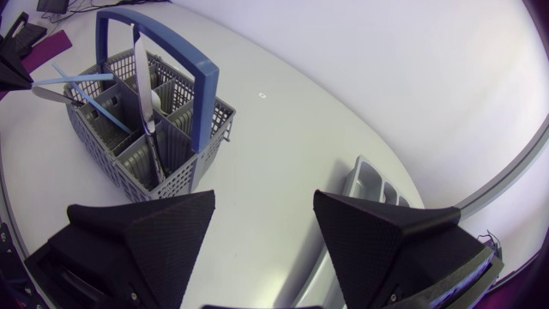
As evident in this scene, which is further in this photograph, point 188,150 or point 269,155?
point 269,155

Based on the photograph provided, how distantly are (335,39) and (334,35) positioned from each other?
15mm

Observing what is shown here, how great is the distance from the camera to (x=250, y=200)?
0.309m

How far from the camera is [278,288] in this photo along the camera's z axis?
234mm

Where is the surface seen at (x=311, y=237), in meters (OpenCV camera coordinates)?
(0.079, 0.162, 0.309)

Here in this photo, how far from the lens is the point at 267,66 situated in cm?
59.7

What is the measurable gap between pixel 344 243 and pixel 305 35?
26.86 inches

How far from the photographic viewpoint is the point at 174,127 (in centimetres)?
19.2

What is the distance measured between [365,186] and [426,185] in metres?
0.549

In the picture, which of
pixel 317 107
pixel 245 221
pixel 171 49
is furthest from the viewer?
pixel 317 107

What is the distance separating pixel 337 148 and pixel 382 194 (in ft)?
0.568

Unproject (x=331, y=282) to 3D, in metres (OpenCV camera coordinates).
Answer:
(0.112, 0.239, 0.262)

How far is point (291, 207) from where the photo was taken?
331 millimetres

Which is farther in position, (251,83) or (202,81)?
(251,83)

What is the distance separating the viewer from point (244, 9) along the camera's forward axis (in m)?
0.622

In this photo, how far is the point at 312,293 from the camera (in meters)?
0.243

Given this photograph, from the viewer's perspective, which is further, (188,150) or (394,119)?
(394,119)

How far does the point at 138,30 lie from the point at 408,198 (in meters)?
0.757

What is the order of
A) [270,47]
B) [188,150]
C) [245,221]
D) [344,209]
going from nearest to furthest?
[344,209], [188,150], [245,221], [270,47]

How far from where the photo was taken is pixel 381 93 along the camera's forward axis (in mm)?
586

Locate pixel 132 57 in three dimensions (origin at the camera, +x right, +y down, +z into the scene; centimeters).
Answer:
(-22.3, -14.6, 24.3)

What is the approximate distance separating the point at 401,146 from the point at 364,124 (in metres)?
0.199

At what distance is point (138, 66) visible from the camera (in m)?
0.140
